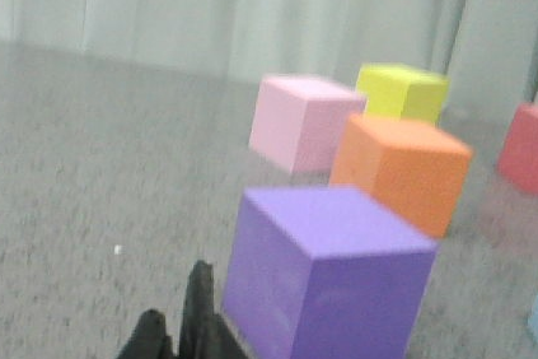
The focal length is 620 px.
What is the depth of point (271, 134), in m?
0.505
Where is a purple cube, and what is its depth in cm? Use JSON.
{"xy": [327, 276], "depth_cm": 23.3}
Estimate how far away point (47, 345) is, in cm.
25.2
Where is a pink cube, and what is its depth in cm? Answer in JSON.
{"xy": [302, 110], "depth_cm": 46.9}
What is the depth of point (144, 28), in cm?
76.9
